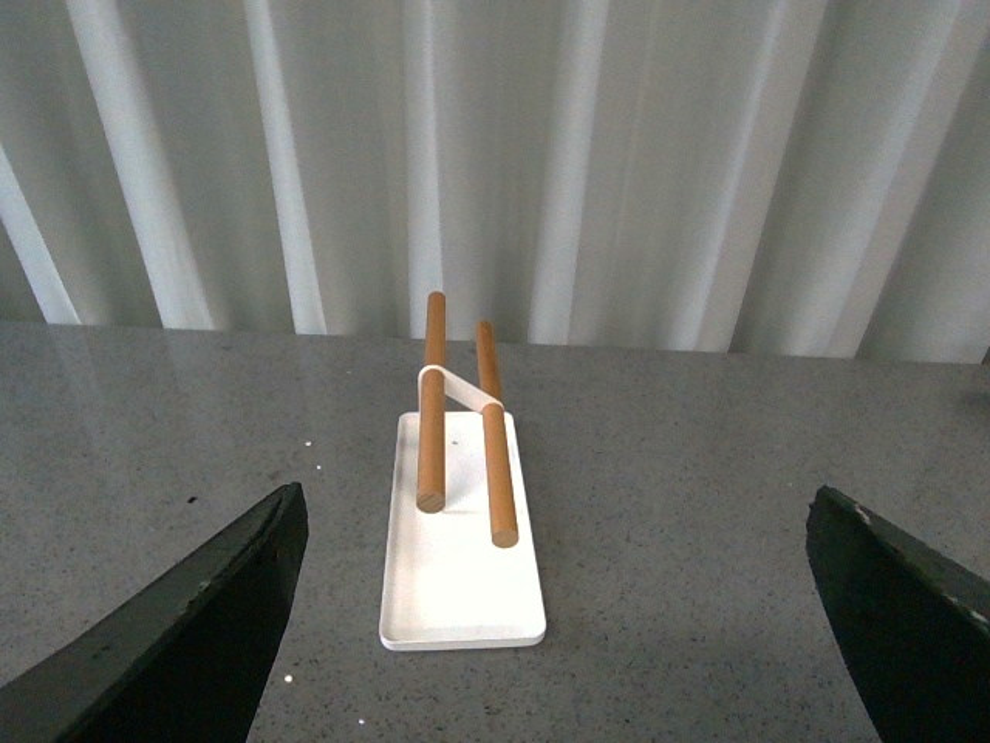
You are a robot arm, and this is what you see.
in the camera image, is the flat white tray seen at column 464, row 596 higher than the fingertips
No.
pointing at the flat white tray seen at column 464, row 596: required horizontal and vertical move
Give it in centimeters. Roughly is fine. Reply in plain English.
Go 3 centimeters left and 26 centimeters down.
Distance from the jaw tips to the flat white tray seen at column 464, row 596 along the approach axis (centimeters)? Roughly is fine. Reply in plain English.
Roughly 21 centimeters.
